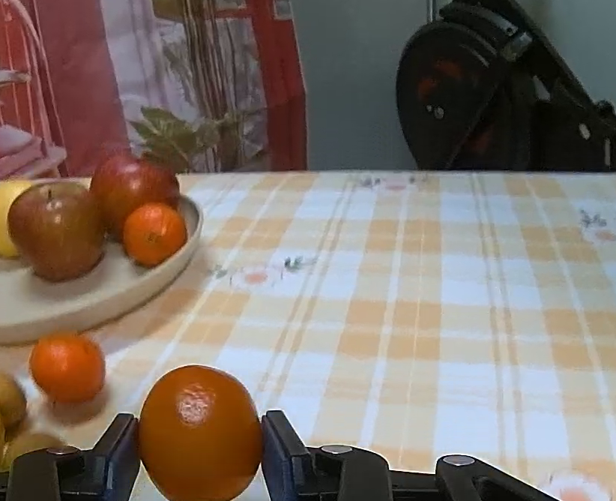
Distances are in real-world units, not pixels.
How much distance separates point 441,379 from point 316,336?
0.222 ft

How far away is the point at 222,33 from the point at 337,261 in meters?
0.74

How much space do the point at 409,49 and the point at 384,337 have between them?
50.96 inches

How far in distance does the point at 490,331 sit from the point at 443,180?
21.5 cm

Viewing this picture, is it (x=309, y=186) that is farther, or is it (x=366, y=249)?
(x=309, y=186)

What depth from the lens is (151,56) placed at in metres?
0.87

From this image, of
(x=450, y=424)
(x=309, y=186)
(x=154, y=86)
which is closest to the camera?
(x=450, y=424)

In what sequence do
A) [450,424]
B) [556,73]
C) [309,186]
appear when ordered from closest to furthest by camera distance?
[450,424]
[309,186]
[556,73]

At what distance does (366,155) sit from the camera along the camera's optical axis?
5.372ft

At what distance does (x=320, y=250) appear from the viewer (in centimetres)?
35.8

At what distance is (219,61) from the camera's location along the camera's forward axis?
3.143 feet

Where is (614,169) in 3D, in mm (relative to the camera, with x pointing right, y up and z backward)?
(598, 161, -957)

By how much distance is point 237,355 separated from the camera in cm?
26.5

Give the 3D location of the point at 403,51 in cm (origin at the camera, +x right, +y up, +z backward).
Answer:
(27.2, 53.3, -143.4)

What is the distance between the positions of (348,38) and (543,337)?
4.528 feet

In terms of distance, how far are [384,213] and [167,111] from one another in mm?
633

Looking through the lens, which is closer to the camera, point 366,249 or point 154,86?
point 366,249

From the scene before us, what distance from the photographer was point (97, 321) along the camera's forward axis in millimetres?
276

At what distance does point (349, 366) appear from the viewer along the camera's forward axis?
253mm

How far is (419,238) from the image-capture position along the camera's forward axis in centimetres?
36.2

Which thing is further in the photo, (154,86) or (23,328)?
(154,86)

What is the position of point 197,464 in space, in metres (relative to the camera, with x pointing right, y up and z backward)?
(-0.025, -0.051, -0.124)

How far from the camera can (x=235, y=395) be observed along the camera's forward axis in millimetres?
134
